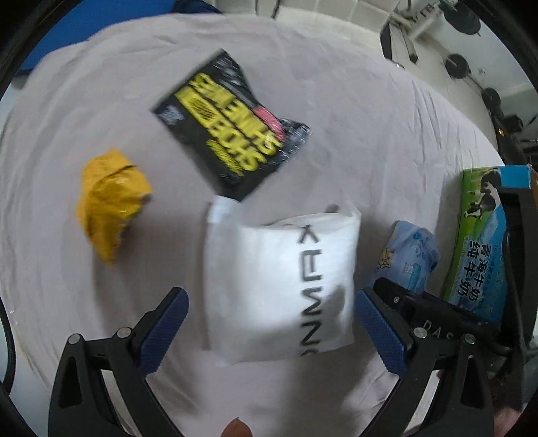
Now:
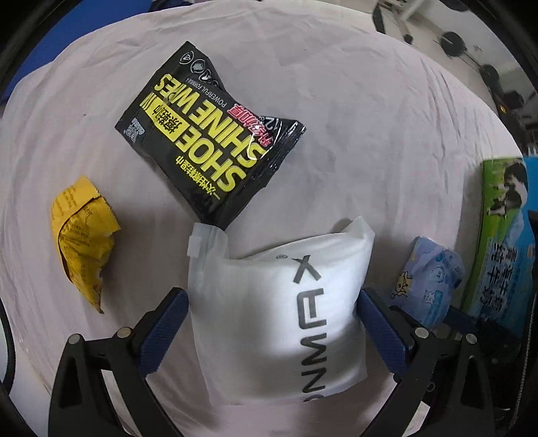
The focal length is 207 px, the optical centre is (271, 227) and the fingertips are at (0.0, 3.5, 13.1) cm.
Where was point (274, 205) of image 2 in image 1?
[281, 186]
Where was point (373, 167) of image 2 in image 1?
[361, 165]
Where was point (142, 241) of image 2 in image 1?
[166, 209]
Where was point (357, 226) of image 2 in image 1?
[347, 207]
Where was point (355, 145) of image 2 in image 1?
[348, 147]
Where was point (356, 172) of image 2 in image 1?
[348, 168]
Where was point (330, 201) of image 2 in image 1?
[325, 189]
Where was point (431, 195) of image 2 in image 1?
[411, 193]
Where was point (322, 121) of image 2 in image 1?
[323, 126]
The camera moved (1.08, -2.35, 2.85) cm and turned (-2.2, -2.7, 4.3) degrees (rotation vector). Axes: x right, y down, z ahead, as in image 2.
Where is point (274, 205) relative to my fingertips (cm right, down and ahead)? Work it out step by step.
Same point in image 1: (281, 186)
Lens distortion: small
Corrected for the turn = (281, 186) rotated by (2.2, 2.7, -4.3) degrees = (287, 177)
Parallax in y = 177 - 205 = -28 px
Pixels from centre = 177 - 227 = -50 px
Depth = (focal length · move down - pixels from centre · move ahead) / parallax = (207 · (-2.35) - (-50) · 2.85) / (-28) = (-486.45 - (-142.5)) / (-28) = -343.95 / (-28) = 12.3 cm
Right of the camera = (x - centre x) · depth / focal length = (274 - 271) · 12.3 / 207 = 0.2 cm
Down from the camera = (y - centre y) · depth / focal length = (205 - 227) · 12.3 / 207 = -1.3 cm
From the fingertips = (right, down, depth) - fingertips = (0.2, -1.3, 12.3) - (0.0, 3.5, 13.1) = (0.2, -4.8, -0.8) cm
Between the fingers? no
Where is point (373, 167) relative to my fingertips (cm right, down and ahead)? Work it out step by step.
Same point in image 1: (361, 165)
Lens distortion: too large to triangulate
Depth by eye ≈ 11.9 cm
Right of the camera ≈ 6.7 cm
Down from the camera ≈ -4.0 cm
From the fingertips = (right, down, depth) - fingertips = (6.7, -4.0, 11.9) - (0.0, 3.5, 13.1) = (6.7, -7.5, -1.2) cm
Between the fingers? no
